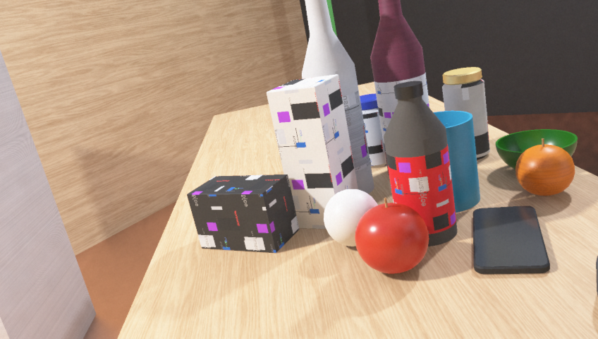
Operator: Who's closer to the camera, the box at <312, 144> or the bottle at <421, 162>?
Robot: the bottle
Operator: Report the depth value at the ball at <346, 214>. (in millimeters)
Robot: 575 mm
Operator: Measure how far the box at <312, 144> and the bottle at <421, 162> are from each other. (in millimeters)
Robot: 145 mm
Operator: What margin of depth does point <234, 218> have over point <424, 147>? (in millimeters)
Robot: 104 mm
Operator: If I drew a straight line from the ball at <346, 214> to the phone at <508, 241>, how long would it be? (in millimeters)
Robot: 171 mm
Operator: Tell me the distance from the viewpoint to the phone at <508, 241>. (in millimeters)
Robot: 533 mm
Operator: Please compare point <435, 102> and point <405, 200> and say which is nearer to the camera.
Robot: point <405, 200>
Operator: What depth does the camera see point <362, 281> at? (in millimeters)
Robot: 532 mm
